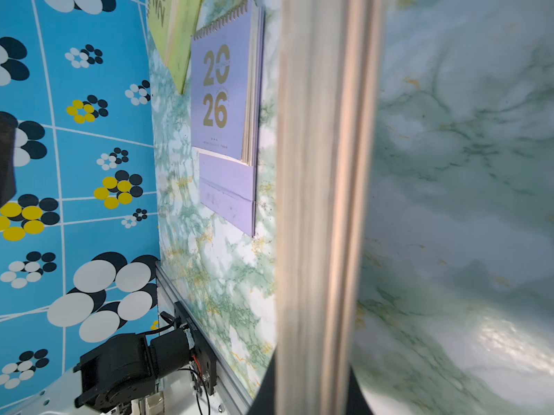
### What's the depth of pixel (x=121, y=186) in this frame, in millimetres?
637 millimetres.

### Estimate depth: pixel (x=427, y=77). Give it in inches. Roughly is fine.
4 inches.

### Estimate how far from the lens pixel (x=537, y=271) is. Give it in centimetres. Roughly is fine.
9 centimetres.

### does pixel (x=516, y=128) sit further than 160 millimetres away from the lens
Nope.

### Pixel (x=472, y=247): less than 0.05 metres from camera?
Nope.

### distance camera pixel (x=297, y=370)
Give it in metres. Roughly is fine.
0.06 metres.

